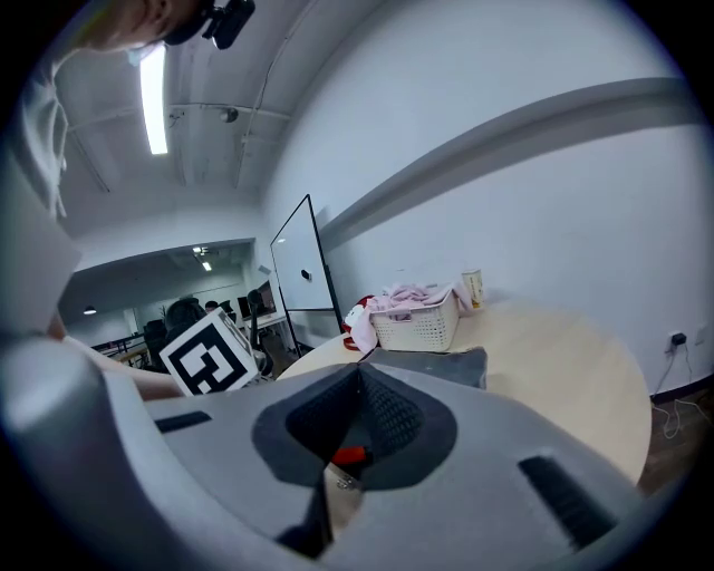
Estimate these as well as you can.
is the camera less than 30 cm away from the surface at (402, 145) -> No
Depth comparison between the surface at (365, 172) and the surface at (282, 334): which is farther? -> The surface at (282, 334) sits farther back.
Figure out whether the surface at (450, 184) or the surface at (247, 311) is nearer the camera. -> The closer one is the surface at (450, 184).
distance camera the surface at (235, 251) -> Looks like 459.7 cm.
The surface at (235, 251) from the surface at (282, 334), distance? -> 354.4 cm
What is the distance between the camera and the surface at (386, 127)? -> Roughly 71.6 cm.
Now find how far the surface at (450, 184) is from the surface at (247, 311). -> approx 418.1 cm
